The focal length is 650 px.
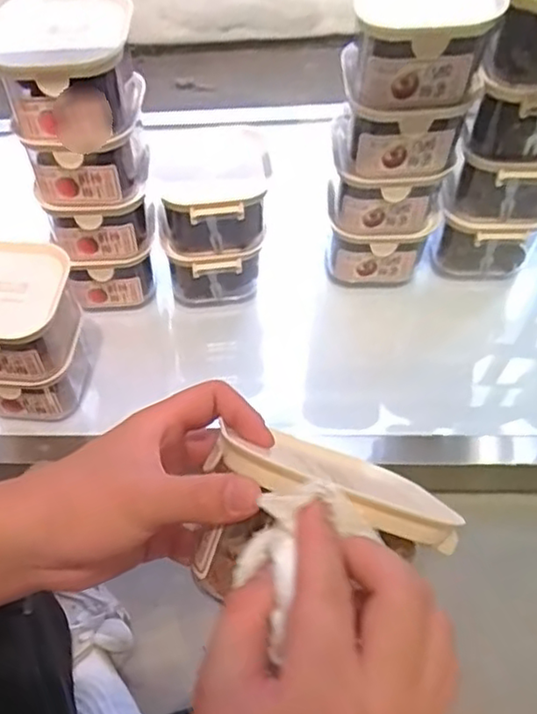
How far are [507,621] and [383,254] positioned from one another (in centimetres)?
38.2

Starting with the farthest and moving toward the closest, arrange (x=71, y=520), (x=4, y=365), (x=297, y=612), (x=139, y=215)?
(x=139, y=215) > (x=4, y=365) > (x=71, y=520) > (x=297, y=612)

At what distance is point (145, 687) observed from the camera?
513 millimetres

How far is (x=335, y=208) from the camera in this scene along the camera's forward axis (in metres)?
0.717

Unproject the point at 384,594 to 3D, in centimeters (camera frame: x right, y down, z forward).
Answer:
(4.0, 8.4, 22.2)

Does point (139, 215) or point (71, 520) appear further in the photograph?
point (139, 215)

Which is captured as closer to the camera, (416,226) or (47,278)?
(47,278)

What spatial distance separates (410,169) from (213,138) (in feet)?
0.629

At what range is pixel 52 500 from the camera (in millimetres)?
284

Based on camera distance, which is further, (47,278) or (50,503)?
(47,278)

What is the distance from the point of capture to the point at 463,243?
0.741 m

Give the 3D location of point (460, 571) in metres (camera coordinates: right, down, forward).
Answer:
(0.172, 0.198, 0.589)

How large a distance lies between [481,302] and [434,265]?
6.6 centimetres

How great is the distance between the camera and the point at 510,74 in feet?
2.041

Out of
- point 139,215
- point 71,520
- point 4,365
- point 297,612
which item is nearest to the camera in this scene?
point 297,612

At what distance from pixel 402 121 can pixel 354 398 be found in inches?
12.83

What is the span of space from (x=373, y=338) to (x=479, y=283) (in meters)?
0.126

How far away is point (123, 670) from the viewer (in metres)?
0.520

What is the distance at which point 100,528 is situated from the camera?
0.910 feet

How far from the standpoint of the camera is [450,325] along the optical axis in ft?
2.603

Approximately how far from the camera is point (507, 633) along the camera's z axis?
55.3cm

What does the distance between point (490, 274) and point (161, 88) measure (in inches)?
27.91

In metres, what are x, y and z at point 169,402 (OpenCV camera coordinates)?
(-0.052, 0.025, 0.335)
